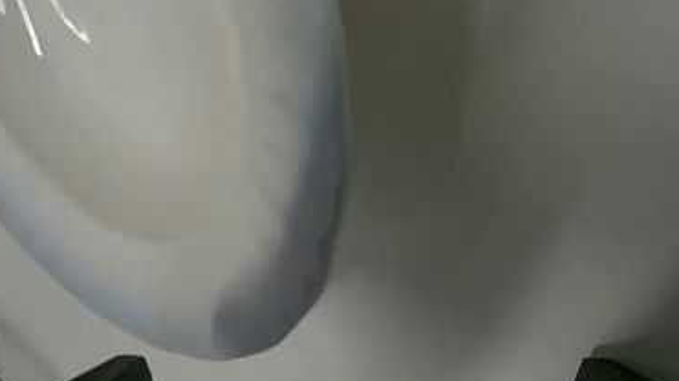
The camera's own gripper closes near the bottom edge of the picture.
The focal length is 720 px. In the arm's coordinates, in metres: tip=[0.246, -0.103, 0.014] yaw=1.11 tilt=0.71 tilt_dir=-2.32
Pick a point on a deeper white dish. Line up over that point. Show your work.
Deeper white dish: at (97, 4)
Going straight down, the gripper lands at: (437, 301)
Gap right in the picture: about -0.107 m
Gap up in the picture: about 0.047 m
Picture right, in the arm's axes = (cos(yaw), sin(yaw)) = (cos(1.11), sin(1.11)) = (0.445, 0.896)
Picture up, in the arm's axes = (-sin(yaw), cos(yaw)) = (-0.896, 0.445)
Move = gap right * picture right + gap up * picture up = -0.107 * (0.445, 0.896) + 0.047 * (-0.896, 0.445) = (-0.090, -0.075) m
New position = tip + move = (0.246, -0.103) + (-0.090, -0.075) = (0.156, -0.178) m
Distance to move = sqrt((-0.090)^2 + (-0.075)^2) = 0.117 m
Already lined up (within 0.02 m)? 0.117 >= 0.02, so no
